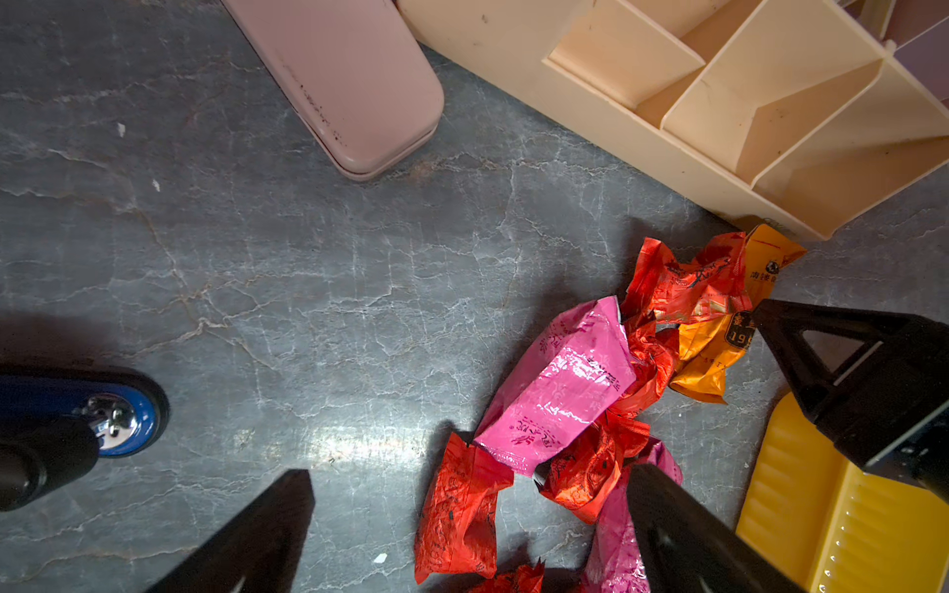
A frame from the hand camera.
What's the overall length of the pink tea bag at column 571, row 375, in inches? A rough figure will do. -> 5
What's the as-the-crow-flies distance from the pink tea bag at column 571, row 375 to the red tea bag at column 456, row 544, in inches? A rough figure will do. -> 5
